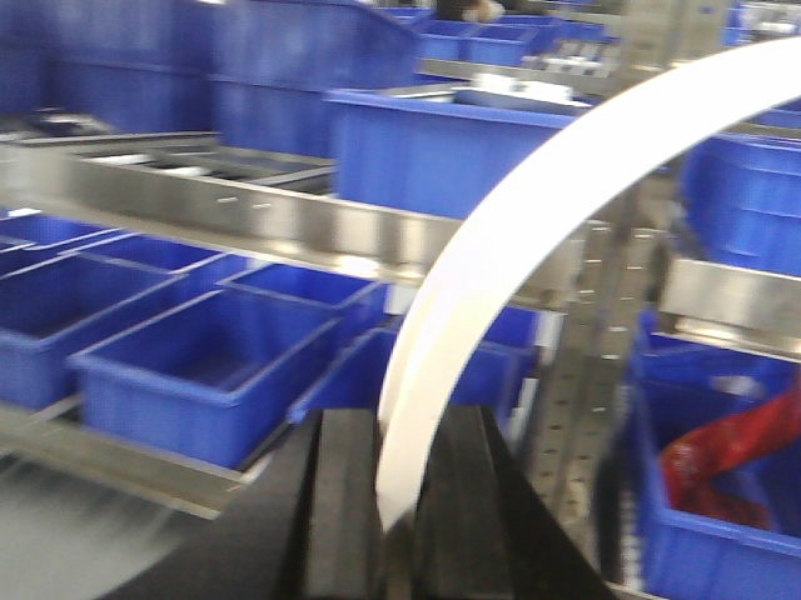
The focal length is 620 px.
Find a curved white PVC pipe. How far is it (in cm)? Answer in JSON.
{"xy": [526, 214], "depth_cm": 8.7}
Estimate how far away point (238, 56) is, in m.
1.28
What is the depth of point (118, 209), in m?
1.04
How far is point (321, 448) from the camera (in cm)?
9.7
